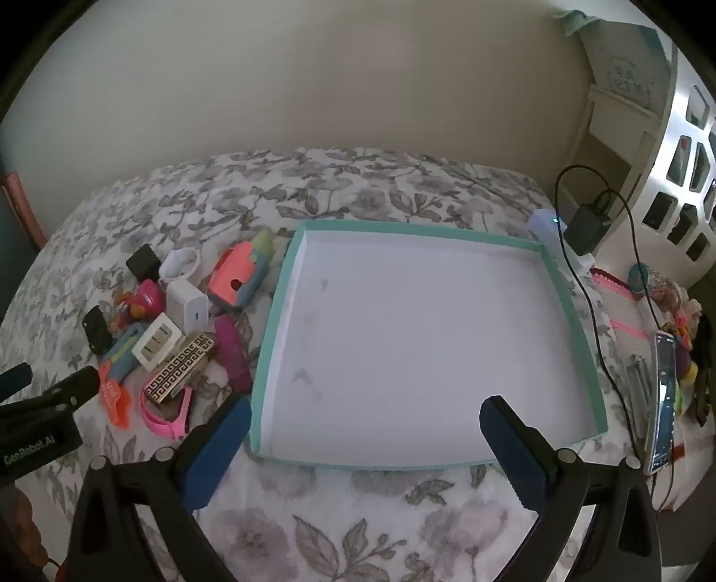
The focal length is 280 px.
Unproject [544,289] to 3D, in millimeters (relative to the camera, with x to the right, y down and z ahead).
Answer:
(212, -30, 270)

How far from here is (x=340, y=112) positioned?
43.2cm

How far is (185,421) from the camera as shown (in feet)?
0.539

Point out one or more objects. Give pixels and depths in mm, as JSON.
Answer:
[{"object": "teal tray", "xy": [278, 313], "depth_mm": 218}]

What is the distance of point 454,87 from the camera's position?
36.5cm

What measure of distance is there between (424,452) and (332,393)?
83mm

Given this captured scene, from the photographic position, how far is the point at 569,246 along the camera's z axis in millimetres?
285

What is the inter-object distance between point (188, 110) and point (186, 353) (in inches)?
23.14

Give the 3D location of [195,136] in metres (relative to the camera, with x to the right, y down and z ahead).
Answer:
(-0.387, -0.414, 0.447)

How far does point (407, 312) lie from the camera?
9.73 inches

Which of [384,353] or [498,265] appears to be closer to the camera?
[384,353]

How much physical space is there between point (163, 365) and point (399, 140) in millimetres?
546

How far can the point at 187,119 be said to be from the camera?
41.2 cm

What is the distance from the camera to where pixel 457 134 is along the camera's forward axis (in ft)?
1.459

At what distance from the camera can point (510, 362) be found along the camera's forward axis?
22.0cm

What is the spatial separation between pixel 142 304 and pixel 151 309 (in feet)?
0.037

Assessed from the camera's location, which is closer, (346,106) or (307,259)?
(307,259)

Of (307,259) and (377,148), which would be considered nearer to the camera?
(307,259)
